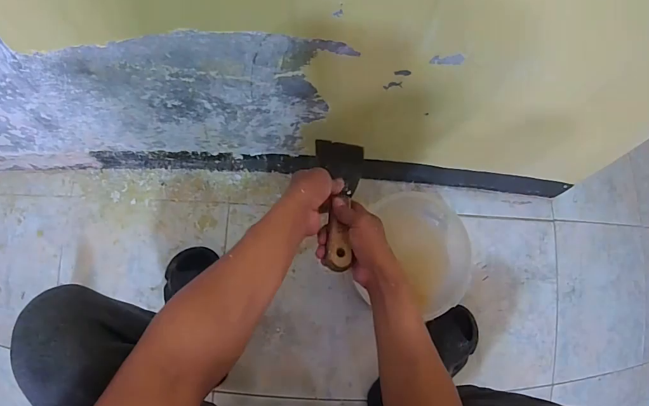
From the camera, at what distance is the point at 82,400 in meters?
0.243

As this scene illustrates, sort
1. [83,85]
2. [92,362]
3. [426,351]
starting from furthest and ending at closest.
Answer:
[83,85] → [426,351] → [92,362]

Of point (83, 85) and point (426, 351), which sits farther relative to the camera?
point (83, 85)

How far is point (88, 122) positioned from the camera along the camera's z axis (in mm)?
577

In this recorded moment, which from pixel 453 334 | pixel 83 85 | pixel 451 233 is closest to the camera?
pixel 83 85

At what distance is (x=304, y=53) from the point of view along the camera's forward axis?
1.448 feet

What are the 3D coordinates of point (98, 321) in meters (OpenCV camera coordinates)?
(-0.198, 0.107, 0.294)

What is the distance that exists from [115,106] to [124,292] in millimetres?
394

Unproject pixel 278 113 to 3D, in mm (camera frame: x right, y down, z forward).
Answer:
(-67, -137, 581)

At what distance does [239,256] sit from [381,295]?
18.1cm

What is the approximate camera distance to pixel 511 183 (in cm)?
82.5

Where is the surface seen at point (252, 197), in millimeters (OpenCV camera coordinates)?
(-149, -12, 797)

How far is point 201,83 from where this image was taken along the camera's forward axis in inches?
19.64

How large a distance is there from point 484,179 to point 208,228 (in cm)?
60.6

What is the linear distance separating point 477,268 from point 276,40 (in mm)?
641

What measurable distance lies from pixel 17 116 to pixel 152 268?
0.414 meters

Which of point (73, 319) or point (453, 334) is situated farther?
point (453, 334)

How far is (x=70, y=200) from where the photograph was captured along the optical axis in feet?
2.504

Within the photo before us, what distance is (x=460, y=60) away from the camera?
435mm

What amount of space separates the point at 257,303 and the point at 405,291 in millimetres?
175

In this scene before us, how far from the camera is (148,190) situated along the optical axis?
790 mm

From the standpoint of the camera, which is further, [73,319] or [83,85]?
[83,85]

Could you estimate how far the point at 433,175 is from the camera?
783mm
